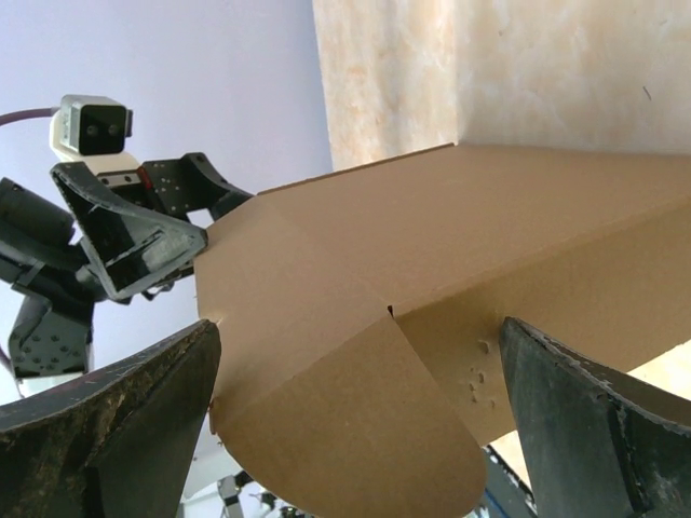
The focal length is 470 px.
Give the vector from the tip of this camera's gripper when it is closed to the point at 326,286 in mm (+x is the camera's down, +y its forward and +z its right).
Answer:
(-12, 16, -11)

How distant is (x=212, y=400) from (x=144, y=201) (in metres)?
0.304

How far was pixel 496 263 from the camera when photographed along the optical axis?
14.4 cm

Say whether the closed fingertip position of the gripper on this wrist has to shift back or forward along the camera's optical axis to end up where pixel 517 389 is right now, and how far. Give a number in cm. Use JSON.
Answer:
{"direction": "back", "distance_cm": 2.0}

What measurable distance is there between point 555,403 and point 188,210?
0.364m

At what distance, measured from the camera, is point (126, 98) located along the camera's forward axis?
2.299ft

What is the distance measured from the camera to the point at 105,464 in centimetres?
8.5

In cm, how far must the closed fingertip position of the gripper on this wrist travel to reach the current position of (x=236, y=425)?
4.7

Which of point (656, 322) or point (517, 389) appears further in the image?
point (656, 322)

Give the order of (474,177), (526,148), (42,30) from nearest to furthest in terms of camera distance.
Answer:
(474,177) → (526,148) → (42,30)

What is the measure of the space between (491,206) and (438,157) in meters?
0.167

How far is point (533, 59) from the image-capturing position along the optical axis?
0.992 ft

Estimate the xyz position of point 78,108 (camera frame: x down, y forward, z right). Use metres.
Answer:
(-0.113, 0.361, -0.201)

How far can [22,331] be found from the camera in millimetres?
415

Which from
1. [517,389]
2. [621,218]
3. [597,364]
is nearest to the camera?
[597,364]

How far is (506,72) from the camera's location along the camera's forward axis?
1.081ft

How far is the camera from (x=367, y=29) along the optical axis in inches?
21.13

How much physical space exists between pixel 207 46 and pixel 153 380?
2.352 ft

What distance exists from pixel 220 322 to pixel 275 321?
0.036 metres

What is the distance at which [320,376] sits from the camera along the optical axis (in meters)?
0.126

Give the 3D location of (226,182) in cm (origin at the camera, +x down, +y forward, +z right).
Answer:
(-6.7, 41.6, -10.4)

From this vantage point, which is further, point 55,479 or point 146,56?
point 146,56

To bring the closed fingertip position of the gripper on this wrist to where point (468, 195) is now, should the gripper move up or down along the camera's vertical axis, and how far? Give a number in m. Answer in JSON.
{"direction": "up", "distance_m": 0.053}

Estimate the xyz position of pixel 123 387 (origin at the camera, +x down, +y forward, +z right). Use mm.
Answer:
(25, 92, -43)

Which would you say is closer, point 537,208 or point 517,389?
point 517,389

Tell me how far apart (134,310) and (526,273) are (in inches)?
30.83

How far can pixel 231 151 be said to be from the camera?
772 millimetres
